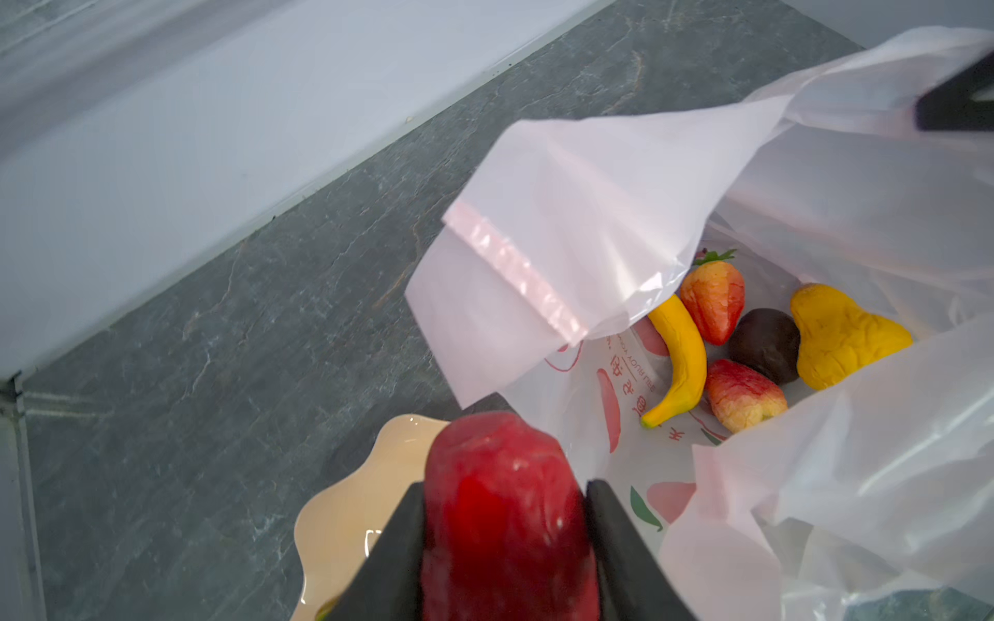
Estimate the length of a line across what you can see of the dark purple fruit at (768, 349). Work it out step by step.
Real span ≈ 5.3 cm
Endpoints: (757, 371), (787, 314)
Span in pixels = √((787 - 757)² + (371 - 314)²) = 64 px
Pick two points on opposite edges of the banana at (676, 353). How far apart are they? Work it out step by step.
Real span ≈ 10.4 cm
Endpoints: (672, 417), (680, 300)
Span in pixels = √((680 - 672)² + (417 - 300)²) = 117 px
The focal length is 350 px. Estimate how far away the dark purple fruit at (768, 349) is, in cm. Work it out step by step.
Distance = focal length × real span / span in pixels = 350 × 5.3 / 64 = 29.0 cm
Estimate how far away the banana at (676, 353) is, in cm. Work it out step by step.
Distance = focal length × real span / span in pixels = 350 × 10.4 / 117 = 31.1 cm
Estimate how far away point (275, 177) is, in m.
0.46
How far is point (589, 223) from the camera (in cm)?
8.4
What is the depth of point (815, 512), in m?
0.14
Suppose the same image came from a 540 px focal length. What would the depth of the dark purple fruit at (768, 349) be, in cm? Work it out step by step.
Distance = focal length × real span / span in pixels = 540 × 5.3 / 64 = 44.7 cm
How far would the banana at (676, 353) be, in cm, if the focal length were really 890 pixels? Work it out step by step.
Distance = focal length × real span / span in pixels = 890 × 10.4 / 117 = 79.1 cm
